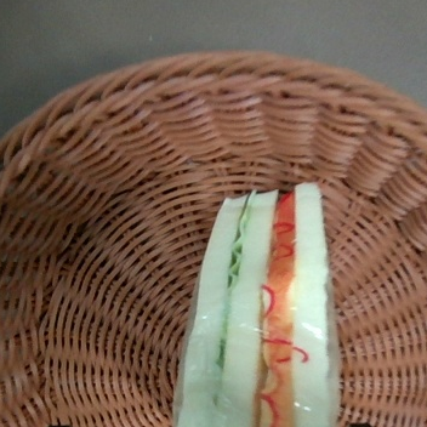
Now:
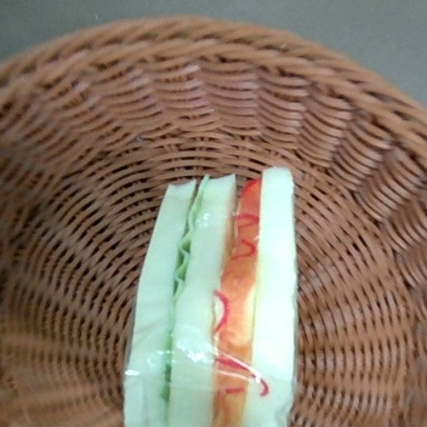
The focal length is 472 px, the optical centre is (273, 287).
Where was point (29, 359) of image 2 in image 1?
[71, 370]
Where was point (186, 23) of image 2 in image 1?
[252, 59]
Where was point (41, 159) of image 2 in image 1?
[95, 179]
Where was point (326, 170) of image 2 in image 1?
[373, 199]
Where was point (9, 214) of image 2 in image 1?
[58, 231]
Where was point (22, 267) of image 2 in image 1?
[68, 282]
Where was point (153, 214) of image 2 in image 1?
[201, 235]
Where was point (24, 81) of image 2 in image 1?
[90, 109]
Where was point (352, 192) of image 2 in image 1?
[396, 221]
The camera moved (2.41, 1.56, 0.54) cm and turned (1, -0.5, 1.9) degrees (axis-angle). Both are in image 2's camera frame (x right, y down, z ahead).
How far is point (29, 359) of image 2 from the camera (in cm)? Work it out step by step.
In image 1: (71, 370)
Lens distortion: small
Without the rotation = (71, 370) rotated by (-1, 0.5, -1.9) degrees = (78, 385)
Disparity in x = 78 − 29 = 49 px
Pixels from centre = 78 − 273 = -195 px
Depth = (focal length × move right − pixels from centre × move ahead) ÷ disparity = (472 × 2.41 − (-195) × 0.54) ÷ 49 = (1137.52 − (-105.3)) ÷ 49 = 1242.82 ÷ 49 = 25.4 cm
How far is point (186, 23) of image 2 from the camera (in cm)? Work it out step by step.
In image 1: (252, 59)
Lens distortion: small
Without the rotation = (252, 59) rotated by (-1, 0.5, -1.9) degrees = (249, 70)
Disparity in x = 249 − 186 = 63 px
Pixels from centre = 249 − 273 = -24 px
Depth = (focal length × move right − pixels from centre × move ahead) ÷ disparity = (472 × 2.41 − (-24) × 0.54) ÷ 63 = (1137.52 − (-12.96)) ÷ 63 = 1150.48 ÷ 63 = 18.3 cm
